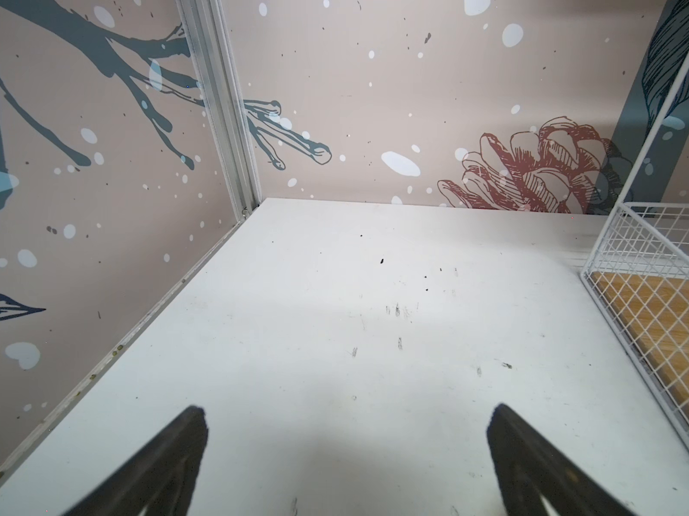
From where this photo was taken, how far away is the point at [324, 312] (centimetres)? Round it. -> About 29 cm.
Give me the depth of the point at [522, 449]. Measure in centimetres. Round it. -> About 8 cm.
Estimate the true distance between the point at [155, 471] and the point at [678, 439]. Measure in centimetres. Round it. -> About 29 cm.
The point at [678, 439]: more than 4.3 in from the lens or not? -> Yes.
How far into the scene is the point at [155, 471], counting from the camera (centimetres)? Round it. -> About 7 cm.
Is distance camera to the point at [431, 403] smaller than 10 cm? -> No.
